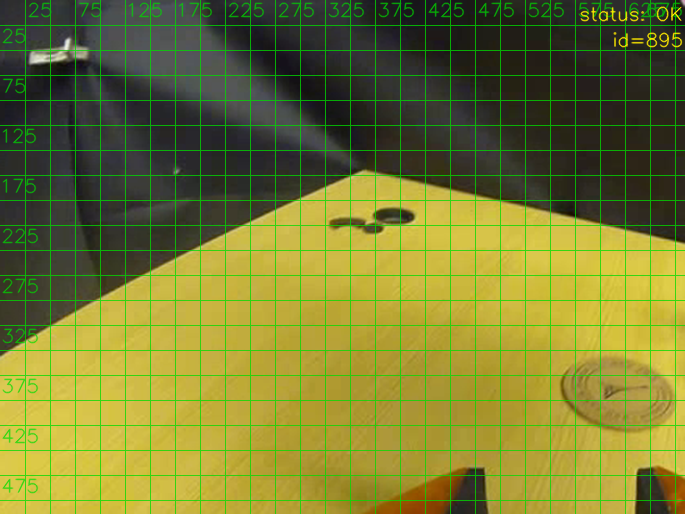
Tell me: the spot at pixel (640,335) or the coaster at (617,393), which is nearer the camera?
coaster at (617,393)
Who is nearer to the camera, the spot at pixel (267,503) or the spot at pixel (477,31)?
spot at pixel (267,503)
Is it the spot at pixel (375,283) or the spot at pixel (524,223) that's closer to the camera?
spot at pixel (375,283)
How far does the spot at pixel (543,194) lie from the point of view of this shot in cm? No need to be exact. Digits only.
61
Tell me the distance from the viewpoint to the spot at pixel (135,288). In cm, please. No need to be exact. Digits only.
50
